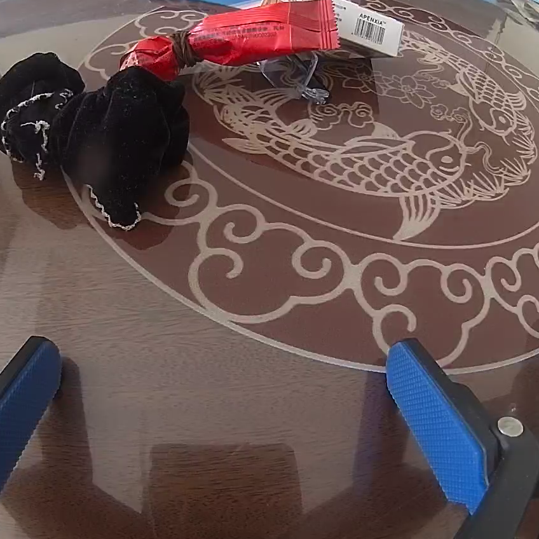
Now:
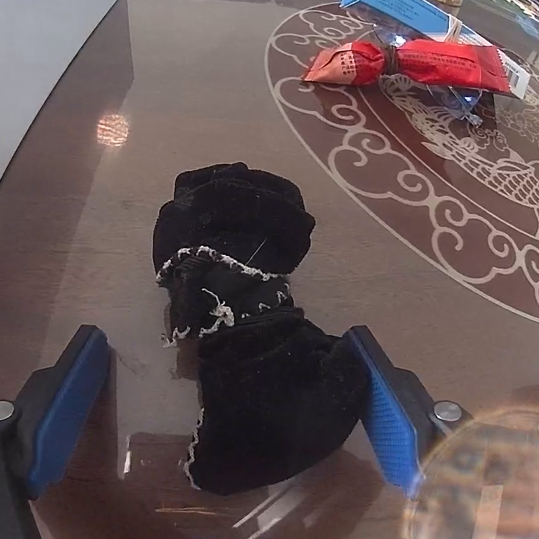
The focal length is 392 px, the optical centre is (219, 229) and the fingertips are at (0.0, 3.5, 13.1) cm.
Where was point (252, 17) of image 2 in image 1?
[83, 35]
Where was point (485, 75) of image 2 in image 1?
[300, 35]
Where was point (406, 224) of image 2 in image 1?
[159, 253]
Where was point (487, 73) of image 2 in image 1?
[304, 32]
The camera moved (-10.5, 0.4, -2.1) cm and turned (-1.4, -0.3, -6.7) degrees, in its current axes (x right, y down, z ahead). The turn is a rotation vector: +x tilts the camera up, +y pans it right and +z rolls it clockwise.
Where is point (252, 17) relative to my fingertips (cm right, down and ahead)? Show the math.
In image 1: (83, 35)
Lens distortion: too large to triangulate
Estimated depth ≈ 26.2 cm
Right of the camera ≈ 2.5 cm
Down from the camera ≈ -15.9 cm
From the fingertips = (right, down, depth) − fingertips = (2.5, -15.9, 26.2) − (0.0, 3.5, 13.1) = (2.5, -19.4, 13.1) cm
Would the fingertips close on that exact spot? no
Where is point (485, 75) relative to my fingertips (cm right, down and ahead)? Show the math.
In image 1: (300, 35)
Lens distortion: too large to triangulate
Estimated depth ≈ 17.0 cm
Right of the camera ≈ 15.0 cm
Down from the camera ≈ -8.6 cm
From the fingertips = (right, down, depth) − fingertips = (15.0, -8.6, 17.0) − (0.0, 3.5, 13.1) = (15.0, -12.1, 3.9) cm
Would the fingertips close on that exact spot? no
